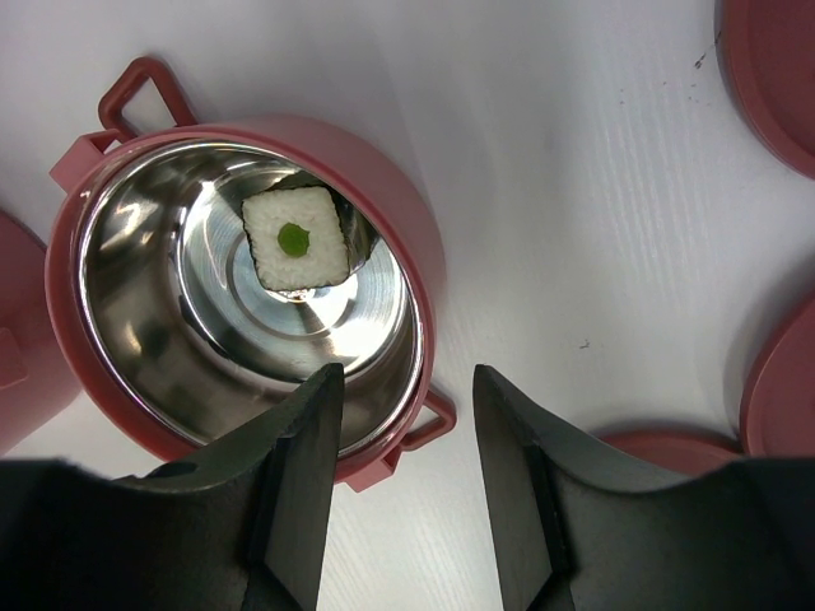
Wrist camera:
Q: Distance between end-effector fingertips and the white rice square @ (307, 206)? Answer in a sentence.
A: From the fingertips, the distance to the white rice square @ (307, 206) comes to 8 centimeters.
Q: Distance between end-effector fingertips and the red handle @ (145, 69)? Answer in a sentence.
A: From the fingertips, the distance to the red handle @ (145, 69) comes to 17 centimeters.
